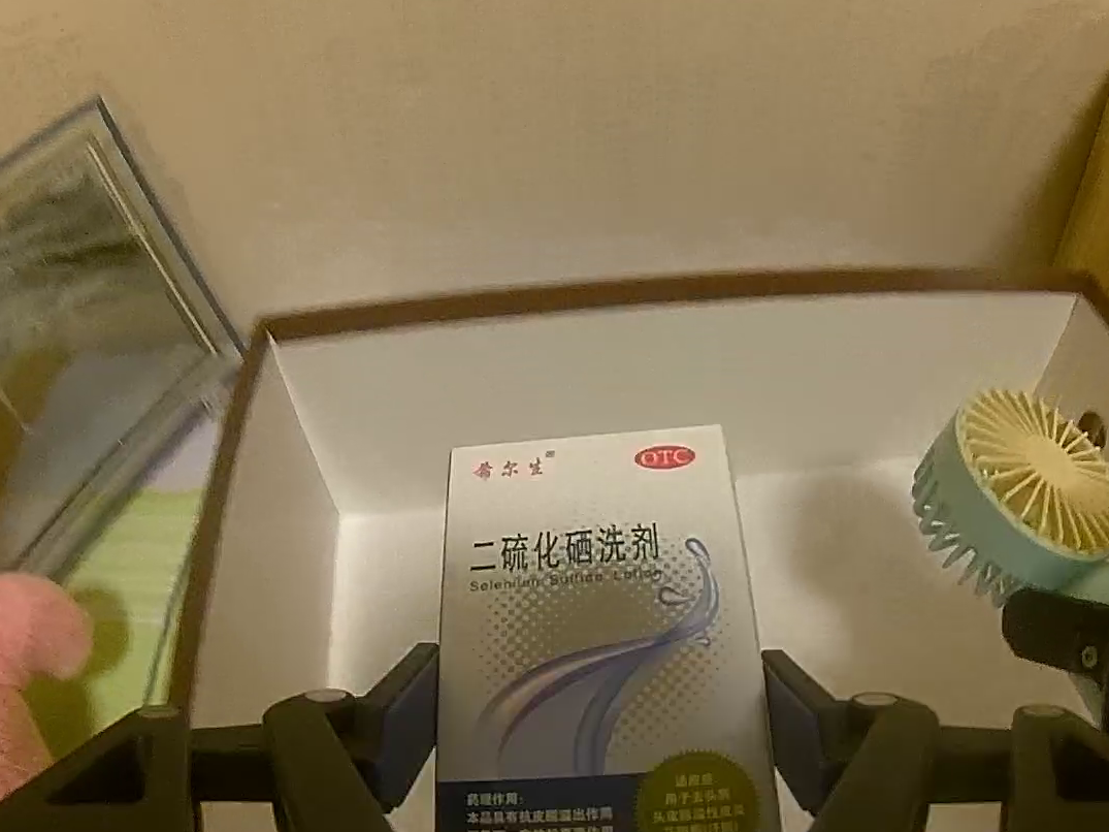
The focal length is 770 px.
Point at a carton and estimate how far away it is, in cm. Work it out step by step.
Location: (596, 628)
Edges: (439, 657), (760, 657)
Span in the image = 760 − 439 = 321 px
Physical span ≈ 6.1 cm
Depth = focal length × physical span / span in the image = 770 × 6.1 / 321 = 14.6 cm
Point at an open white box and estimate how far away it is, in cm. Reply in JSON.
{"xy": [653, 380], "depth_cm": 30.0}
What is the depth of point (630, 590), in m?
0.148
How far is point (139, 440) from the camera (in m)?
0.344
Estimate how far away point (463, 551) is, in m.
0.157
